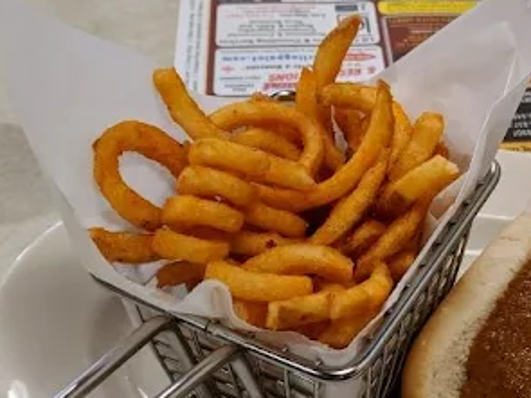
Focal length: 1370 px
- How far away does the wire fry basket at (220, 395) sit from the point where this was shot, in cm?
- About 45.7 cm
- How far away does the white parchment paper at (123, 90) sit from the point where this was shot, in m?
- About 0.491 m
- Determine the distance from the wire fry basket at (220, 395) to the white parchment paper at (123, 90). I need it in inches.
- About 4.7 in
